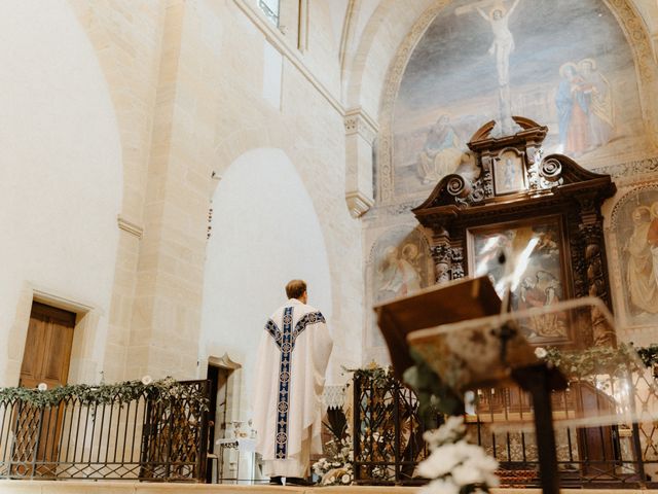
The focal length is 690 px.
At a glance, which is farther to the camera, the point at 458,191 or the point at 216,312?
the point at 458,191

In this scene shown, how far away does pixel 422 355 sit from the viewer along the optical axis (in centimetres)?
223

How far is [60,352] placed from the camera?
334 inches

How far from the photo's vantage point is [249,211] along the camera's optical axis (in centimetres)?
1202

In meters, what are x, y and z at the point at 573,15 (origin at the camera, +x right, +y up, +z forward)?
(5.34, 5.04, 15.09)

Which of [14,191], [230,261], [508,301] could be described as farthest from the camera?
[230,261]

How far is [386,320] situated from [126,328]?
7015mm

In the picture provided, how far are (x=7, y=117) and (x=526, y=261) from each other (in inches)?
384

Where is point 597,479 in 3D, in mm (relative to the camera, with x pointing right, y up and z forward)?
(2148, -1852, 5520)

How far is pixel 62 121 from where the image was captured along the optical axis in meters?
8.59

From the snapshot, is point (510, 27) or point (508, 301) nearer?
point (508, 301)

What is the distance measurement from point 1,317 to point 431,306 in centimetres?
617

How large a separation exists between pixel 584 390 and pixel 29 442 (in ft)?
18.8

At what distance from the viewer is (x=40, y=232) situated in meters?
8.06

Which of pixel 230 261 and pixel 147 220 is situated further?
pixel 230 261

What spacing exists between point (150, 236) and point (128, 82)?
225 centimetres

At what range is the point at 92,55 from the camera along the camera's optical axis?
9289 millimetres

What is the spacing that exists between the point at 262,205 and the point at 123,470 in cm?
565

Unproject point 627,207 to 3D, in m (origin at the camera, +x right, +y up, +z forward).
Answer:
(5.72, 0.76, 13.23)

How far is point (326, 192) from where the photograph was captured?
14844mm

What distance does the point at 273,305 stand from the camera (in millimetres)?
12219

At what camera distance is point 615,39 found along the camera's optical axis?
14.5 metres

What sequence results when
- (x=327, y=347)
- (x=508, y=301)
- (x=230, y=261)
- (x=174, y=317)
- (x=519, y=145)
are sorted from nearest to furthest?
(x=508, y=301)
(x=327, y=347)
(x=174, y=317)
(x=230, y=261)
(x=519, y=145)
